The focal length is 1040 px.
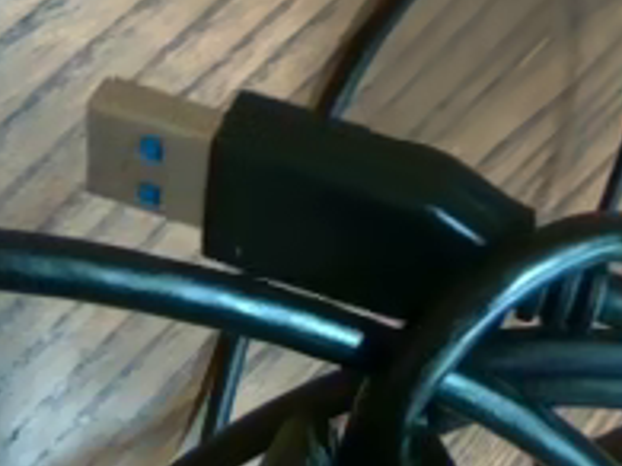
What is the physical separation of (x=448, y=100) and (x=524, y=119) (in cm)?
2.4

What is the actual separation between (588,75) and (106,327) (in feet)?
0.413

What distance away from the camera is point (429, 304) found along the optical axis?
9.1 cm

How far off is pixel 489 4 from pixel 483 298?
5.22 inches

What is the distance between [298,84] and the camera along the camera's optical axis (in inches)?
7.02

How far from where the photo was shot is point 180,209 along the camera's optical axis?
0.315ft

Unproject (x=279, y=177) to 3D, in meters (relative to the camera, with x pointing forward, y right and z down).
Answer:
(0.090, -0.003, -0.005)

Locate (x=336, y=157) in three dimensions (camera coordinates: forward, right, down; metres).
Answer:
(0.090, 0.002, -0.007)

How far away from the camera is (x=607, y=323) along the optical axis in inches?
3.69

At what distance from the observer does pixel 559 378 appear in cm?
9.2

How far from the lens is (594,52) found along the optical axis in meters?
0.231

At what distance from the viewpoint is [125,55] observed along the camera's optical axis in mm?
157

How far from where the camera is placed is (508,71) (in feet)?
0.698

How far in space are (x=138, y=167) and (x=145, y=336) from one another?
0.245 feet

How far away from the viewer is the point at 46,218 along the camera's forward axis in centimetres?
15.3

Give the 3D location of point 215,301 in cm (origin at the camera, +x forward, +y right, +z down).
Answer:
(8.8, -0.8, 0.5)
